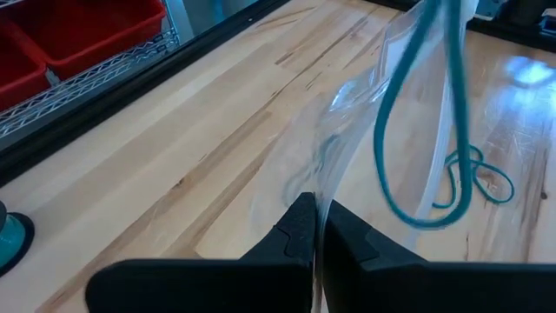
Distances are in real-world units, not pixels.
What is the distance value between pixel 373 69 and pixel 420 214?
218mm

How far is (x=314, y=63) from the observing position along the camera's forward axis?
410mm

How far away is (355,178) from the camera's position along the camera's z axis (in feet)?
0.935

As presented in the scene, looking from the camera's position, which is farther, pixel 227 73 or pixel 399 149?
pixel 227 73

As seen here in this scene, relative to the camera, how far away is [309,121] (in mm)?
336

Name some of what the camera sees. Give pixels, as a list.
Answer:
- teal band (426,139)

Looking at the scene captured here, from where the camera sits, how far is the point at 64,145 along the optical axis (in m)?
0.312

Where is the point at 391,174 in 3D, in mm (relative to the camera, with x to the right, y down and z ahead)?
(114, 16, 288)

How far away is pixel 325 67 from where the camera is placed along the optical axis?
0.404m

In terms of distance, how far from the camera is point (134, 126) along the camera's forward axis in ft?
1.089

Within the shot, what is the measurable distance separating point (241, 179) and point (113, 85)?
214mm

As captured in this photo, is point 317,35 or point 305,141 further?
point 317,35

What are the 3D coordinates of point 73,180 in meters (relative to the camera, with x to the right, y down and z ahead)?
(-0.211, 0.022, 0.284)

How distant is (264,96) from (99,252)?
244 mm

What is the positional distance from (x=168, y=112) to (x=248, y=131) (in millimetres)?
107

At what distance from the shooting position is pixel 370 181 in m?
0.282

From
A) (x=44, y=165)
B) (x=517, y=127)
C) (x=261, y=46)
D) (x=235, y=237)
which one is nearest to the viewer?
(x=235, y=237)

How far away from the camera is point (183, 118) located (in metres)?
0.339
